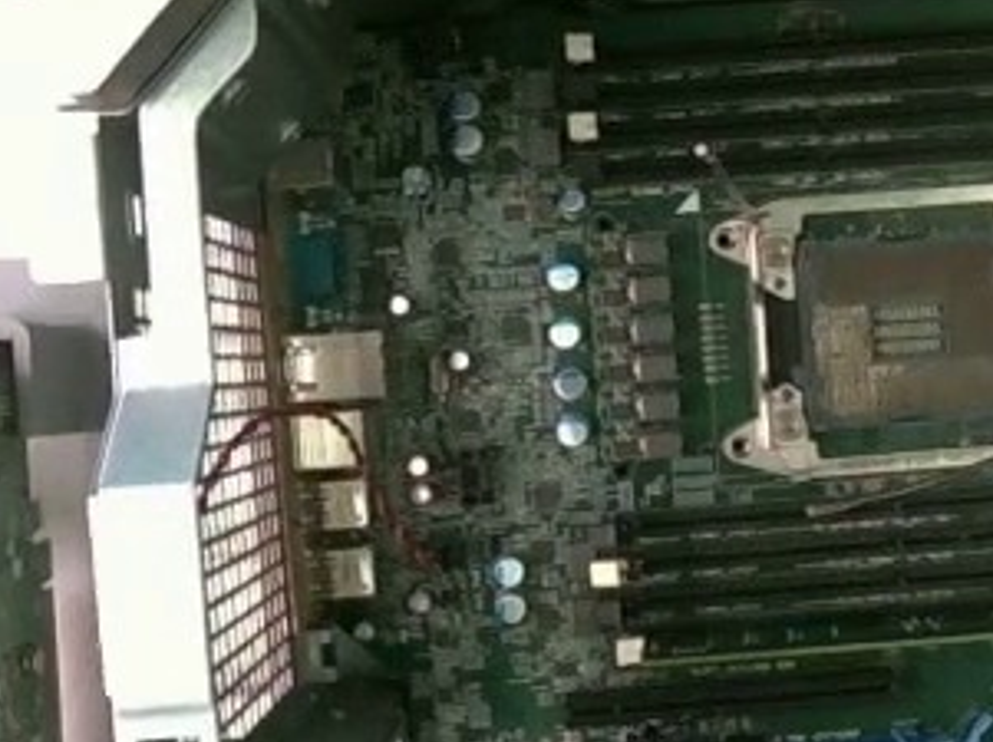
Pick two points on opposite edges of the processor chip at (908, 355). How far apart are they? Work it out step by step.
Real size: about 4.9 cm
Endpoints: (904, 238), (911, 419)
Apparent size = sqrt((911 - 904)^2 + (419 - 238)^2) = 181 px
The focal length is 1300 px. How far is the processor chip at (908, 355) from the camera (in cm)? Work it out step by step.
Depth = focal length * real size / apparent size = 1300 * 4.9 / 181 = 35.2 cm
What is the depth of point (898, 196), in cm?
35.0
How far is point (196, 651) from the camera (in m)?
0.202
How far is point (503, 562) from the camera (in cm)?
34.3
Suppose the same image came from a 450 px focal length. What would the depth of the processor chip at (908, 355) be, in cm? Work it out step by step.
Depth = focal length * real size / apparent size = 450 * 4.9 / 181 = 12.2 cm
